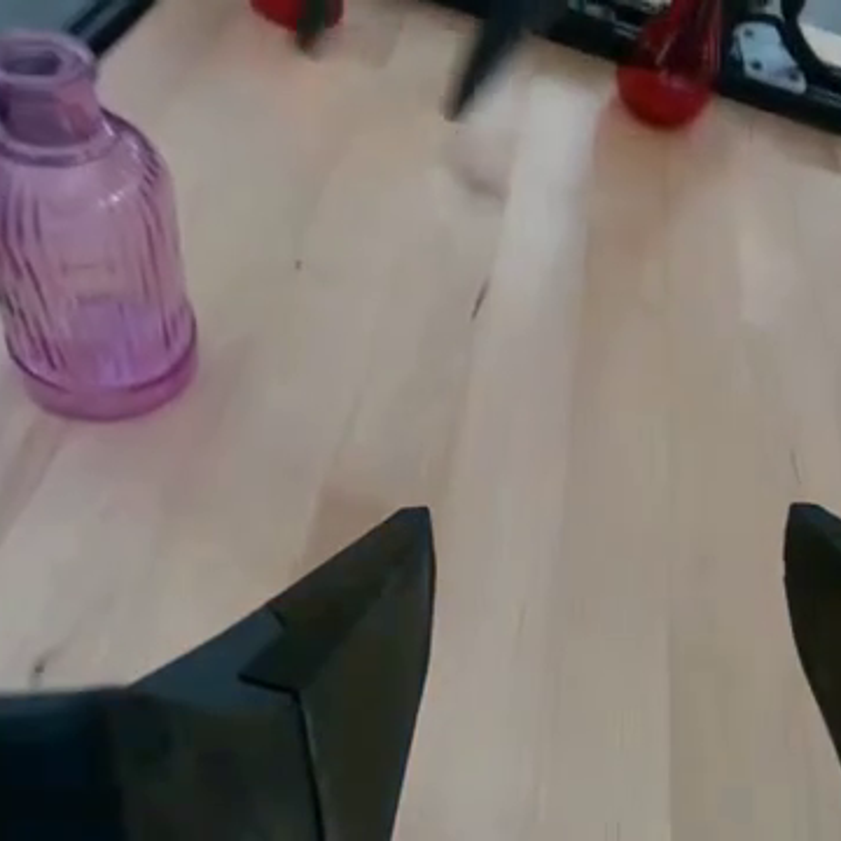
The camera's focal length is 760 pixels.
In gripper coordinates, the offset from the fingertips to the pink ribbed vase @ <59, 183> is 15 cm to the left, 4 cm up and 13 cm forward.
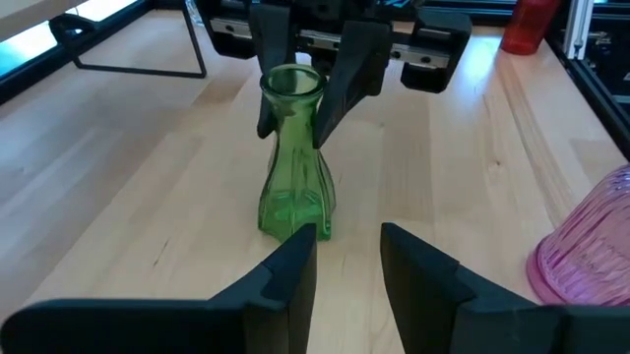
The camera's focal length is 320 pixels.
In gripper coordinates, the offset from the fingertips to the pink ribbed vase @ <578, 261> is 14 cm to the right, 5 cm down and 6 cm forward.
